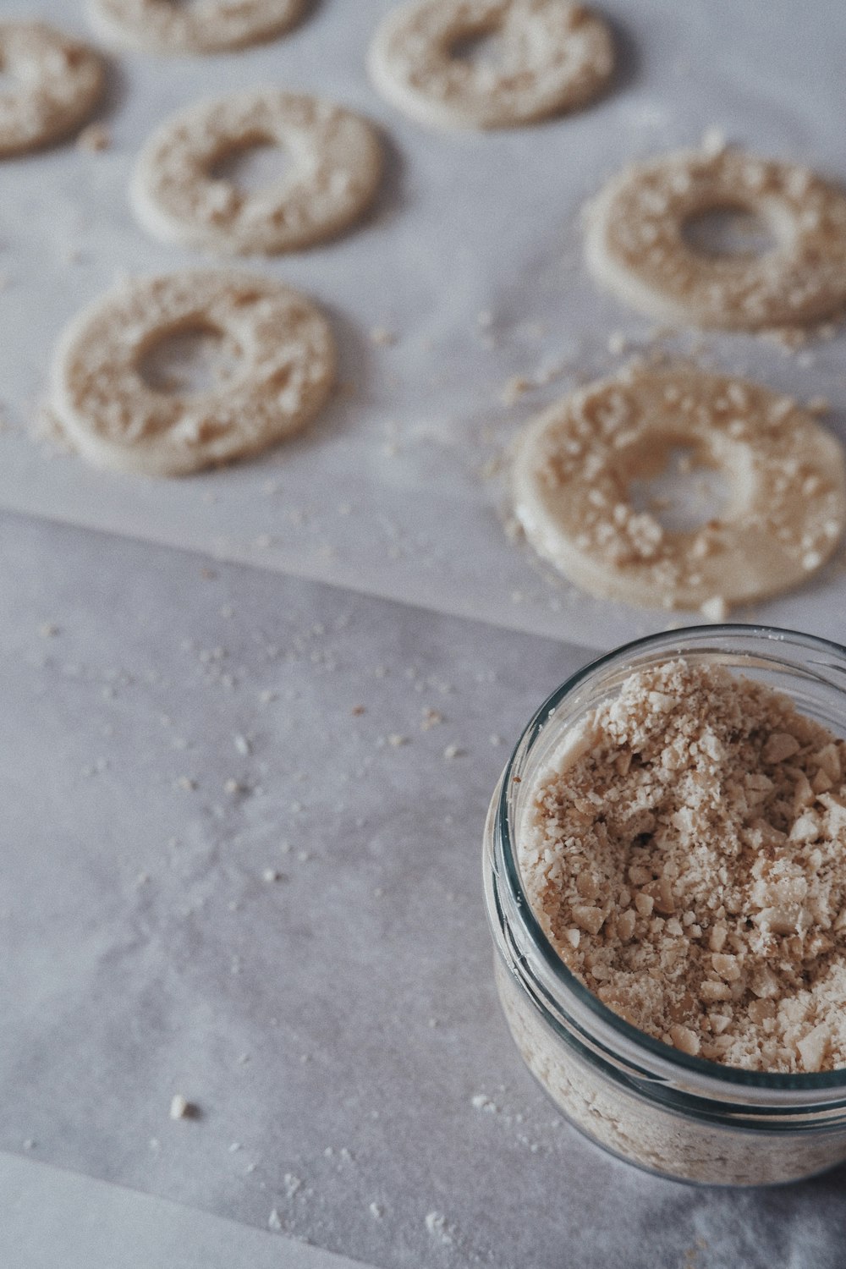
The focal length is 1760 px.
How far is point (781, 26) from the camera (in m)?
0.502
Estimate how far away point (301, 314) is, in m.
0.436
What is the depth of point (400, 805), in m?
0.365
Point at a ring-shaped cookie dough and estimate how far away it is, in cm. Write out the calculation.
Position in the image: (192, 418)
Endpoints: (52, 400), (334, 344)
Size in pixels = sqrt((334 - 52)^2 + (400 - 344)^2) = 288 px
Actual size ≈ 6.9 cm
Distance = focal length * actual size / size in pixels = 1760 * 6.9 / 288 = 42.2 cm
